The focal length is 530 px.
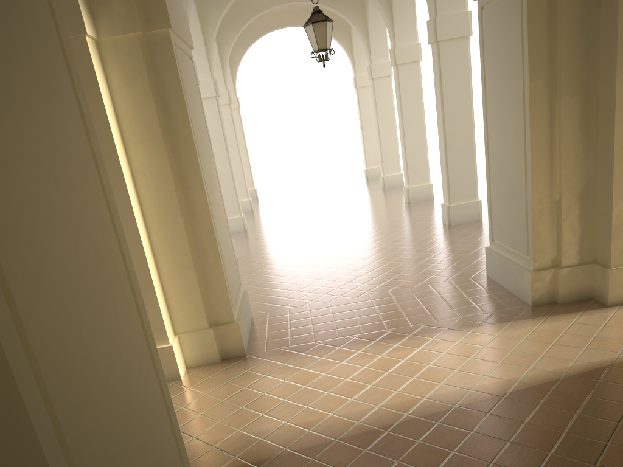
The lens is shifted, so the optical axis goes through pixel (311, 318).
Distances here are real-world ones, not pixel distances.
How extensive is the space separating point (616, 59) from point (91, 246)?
5.39 metres

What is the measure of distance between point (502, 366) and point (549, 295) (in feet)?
5.85

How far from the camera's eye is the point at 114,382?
7.82 ft

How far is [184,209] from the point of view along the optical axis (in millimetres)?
5883

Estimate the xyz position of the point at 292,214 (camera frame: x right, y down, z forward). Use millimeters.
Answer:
(-571, -3188, 16402)

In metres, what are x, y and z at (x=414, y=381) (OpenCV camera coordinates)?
(0.99, 0.61, 5.14)

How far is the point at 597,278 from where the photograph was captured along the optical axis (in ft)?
20.3

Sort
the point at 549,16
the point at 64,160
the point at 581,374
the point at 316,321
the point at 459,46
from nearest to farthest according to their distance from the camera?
1. the point at 64,160
2. the point at 581,374
3. the point at 549,16
4. the point at 316,321
5. the point at 459,46

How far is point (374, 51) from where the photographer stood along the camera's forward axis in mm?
17126

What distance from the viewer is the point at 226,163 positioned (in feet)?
47.2

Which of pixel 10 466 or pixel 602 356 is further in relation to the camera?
pixel 602 356

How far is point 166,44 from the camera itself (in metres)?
5.34

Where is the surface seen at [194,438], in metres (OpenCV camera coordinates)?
(-1.06, 1.08, 4.81)

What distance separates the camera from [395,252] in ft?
32.6

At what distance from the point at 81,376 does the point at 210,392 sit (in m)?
3.61

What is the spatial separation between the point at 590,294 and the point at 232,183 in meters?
10.4

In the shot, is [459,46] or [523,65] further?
[459,46]

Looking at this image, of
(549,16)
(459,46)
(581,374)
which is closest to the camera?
(581,374)

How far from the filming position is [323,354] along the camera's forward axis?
610 centimetres

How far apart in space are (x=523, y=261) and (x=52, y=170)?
5744 millimetres

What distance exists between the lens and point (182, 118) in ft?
18.3

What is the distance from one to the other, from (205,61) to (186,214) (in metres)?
9.39

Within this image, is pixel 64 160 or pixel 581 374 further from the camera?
pixel 581 374
